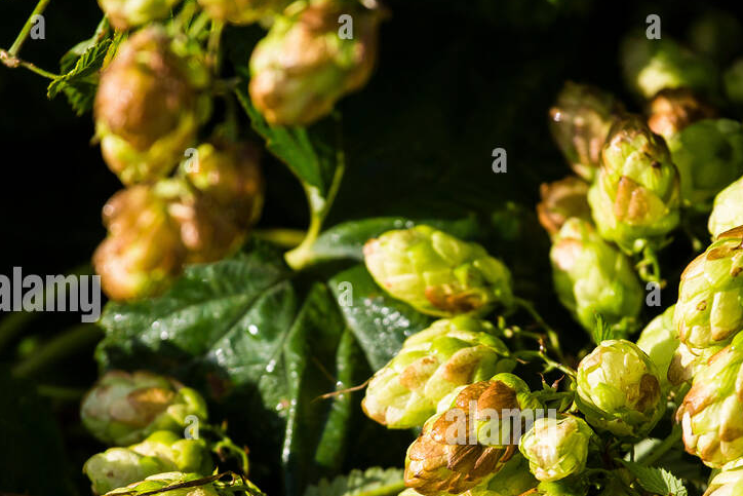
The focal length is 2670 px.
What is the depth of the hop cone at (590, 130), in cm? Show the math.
Opposite edges: (610, 94), (572, 170)
Actual span ≈ 2.1 cm
Span in pixels = sqrt((610 - 572)^2 + (170 - 94)^2) = 85 px
Distance from the camera = focal length * actual span / span in pixels = 2670 * 2.1 / 85 = 66.0 cm
